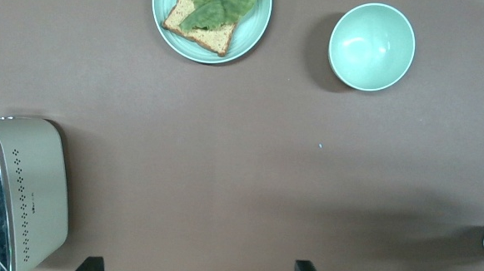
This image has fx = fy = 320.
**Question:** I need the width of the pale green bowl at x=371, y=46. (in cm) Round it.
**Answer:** 13 cm

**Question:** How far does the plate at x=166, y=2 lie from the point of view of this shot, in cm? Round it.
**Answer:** 54 cm

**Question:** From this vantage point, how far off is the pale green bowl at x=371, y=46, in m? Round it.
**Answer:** 0.54 m

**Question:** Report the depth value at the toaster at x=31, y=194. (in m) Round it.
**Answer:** 0.48 m

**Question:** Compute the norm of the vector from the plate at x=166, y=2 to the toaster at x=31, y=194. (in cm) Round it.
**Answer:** 38 cm

